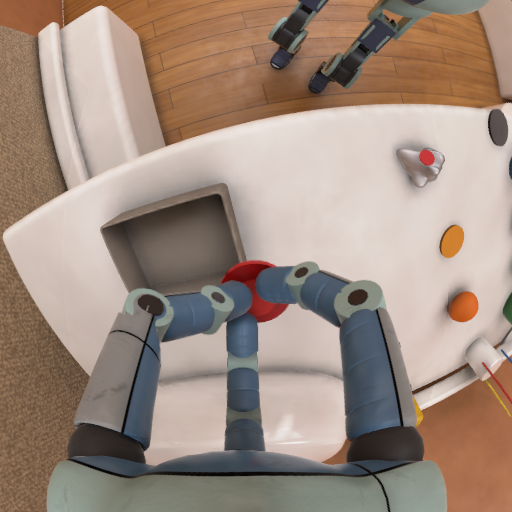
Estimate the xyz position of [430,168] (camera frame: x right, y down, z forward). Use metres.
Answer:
(0.211, -0.106, 0.234)

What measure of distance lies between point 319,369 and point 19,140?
37.85 inches

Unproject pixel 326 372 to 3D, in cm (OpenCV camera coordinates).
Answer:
(13.2, 21.8, 41.3)

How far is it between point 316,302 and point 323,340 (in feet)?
1.041

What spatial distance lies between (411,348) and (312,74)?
110.3 centimetres

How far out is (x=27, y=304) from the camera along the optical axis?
0.421 metres

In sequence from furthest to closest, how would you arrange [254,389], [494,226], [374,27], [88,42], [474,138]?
[88,42] > [374,27] > [494,226] > [474,138] > [254,389]

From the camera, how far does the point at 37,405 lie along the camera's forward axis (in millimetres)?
343

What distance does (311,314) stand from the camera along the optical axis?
0.348 meters

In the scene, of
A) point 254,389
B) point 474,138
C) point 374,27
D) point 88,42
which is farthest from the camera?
point 88,42

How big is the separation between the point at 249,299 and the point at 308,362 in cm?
33.3

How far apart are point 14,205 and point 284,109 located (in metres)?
1.057

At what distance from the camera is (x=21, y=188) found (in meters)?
0.441

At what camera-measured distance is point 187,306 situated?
0.290ft

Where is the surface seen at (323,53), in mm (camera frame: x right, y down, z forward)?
(306, -919, 825)

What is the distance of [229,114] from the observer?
94.7 cm

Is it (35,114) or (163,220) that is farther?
(35,114)

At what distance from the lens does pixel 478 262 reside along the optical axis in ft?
1.085

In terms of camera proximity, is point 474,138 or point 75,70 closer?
point 474,138

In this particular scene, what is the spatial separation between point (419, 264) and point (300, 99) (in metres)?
0.930

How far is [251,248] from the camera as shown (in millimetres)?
299

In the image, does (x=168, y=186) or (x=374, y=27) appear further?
(x=374, y=27)

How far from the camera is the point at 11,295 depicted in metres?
0.375
